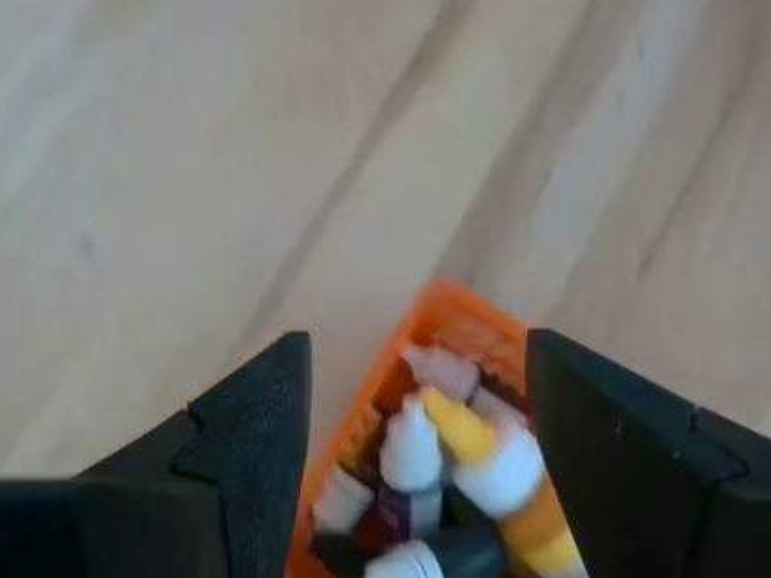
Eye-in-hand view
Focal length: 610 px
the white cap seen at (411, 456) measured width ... 1.5 cm.
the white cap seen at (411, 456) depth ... 17.7 cm.
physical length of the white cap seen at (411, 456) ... 2.8 cm.
